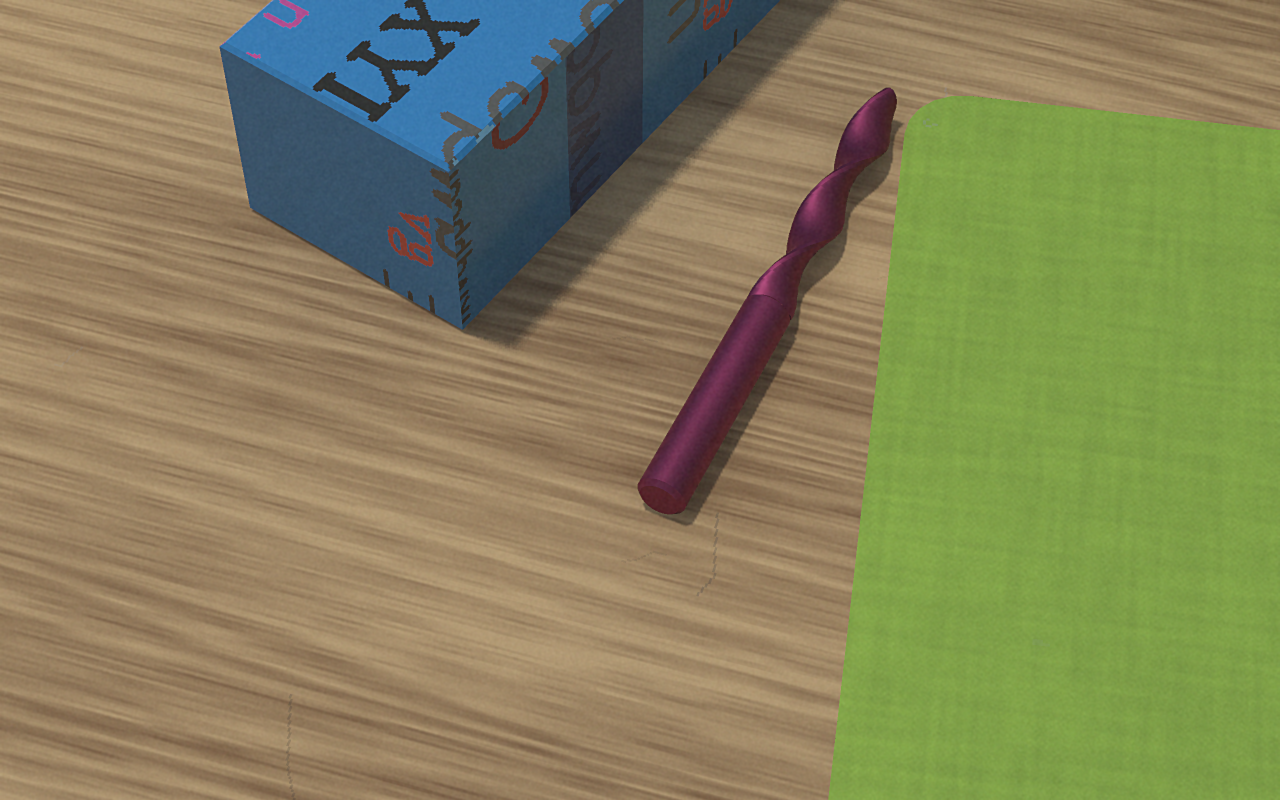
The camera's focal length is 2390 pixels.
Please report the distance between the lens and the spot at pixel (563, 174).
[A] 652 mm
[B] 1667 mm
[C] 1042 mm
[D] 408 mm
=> D
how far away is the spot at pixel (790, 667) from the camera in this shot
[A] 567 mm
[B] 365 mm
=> B
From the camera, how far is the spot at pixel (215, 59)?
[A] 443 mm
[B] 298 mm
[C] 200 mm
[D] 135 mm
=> A
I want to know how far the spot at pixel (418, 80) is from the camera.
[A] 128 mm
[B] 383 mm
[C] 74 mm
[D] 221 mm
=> B
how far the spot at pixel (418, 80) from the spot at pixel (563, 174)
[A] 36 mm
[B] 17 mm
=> A
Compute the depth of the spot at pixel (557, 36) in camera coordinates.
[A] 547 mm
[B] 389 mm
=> B
